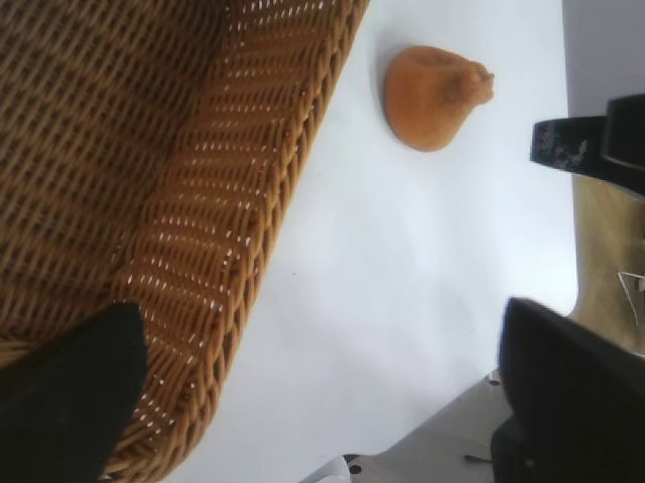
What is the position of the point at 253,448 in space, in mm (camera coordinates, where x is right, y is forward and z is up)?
(-51, 357, -150)

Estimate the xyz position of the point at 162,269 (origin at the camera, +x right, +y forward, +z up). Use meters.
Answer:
(-0.080, 0.253, -0.020)

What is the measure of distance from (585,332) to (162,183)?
0.23m

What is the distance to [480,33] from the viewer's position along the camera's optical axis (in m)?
0.51

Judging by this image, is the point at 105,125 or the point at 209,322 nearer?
the point at 209,322

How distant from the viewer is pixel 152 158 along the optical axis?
0.900ft

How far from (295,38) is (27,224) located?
0.15m

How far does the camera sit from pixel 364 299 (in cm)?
42.4

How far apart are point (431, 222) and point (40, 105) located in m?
0.33

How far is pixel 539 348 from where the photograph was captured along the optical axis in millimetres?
106

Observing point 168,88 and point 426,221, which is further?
point 426,221

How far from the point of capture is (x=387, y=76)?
42.2 centimetres

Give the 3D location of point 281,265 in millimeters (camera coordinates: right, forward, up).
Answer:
(-33, 366, -26)

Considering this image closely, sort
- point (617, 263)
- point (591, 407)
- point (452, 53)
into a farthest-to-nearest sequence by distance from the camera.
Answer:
point (617, 263), point (452, 53), point (591, 407)

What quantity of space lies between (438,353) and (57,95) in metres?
0.39

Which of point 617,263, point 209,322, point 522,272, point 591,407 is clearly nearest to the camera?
point 591,407

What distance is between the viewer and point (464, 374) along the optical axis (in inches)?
20.68

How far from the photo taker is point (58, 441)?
0.09 m

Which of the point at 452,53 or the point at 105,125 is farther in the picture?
the point at 452,53

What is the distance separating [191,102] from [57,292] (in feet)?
0.39

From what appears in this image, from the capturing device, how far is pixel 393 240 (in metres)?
0.44

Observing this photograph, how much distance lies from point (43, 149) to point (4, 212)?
3.3 centimetres

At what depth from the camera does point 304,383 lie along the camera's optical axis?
386 millimetres
